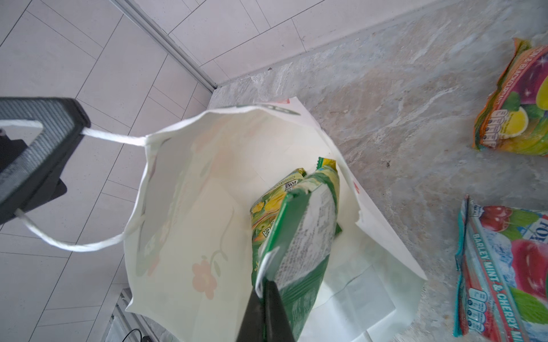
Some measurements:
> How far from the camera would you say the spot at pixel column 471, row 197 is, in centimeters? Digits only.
22.5
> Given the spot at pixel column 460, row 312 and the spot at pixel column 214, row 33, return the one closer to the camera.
spot at pixel column 460, row 312
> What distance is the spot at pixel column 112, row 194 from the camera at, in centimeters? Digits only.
57.0
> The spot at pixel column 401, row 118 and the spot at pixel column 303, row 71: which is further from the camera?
spot at pixel column 303, row 71
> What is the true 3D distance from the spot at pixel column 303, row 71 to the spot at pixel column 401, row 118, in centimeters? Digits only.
26.1
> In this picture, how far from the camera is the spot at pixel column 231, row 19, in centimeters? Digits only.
49.4
